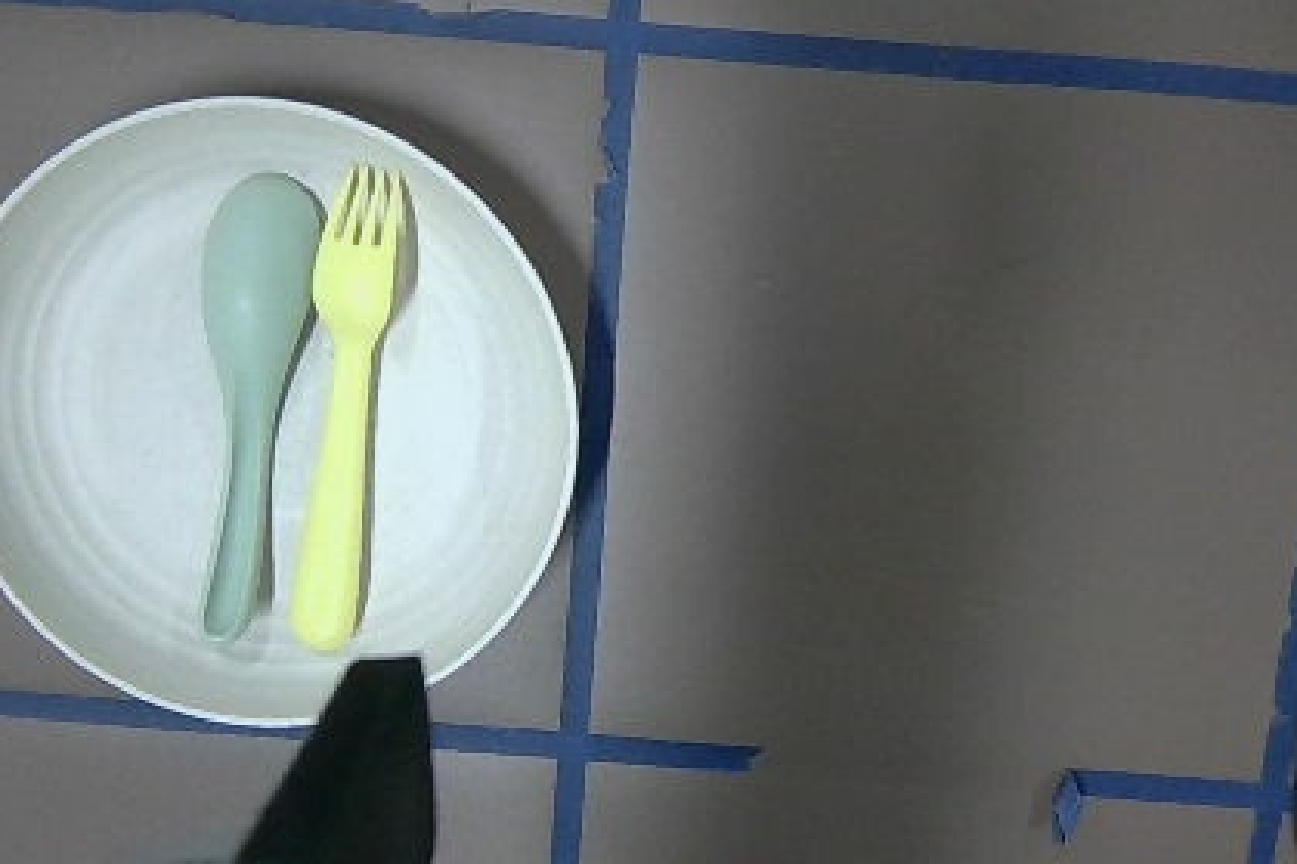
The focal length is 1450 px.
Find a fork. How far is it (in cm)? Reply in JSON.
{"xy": [354, 274], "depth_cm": 44.4}
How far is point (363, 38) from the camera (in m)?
0.45
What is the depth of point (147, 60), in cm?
45.3
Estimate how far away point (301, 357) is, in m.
0.47
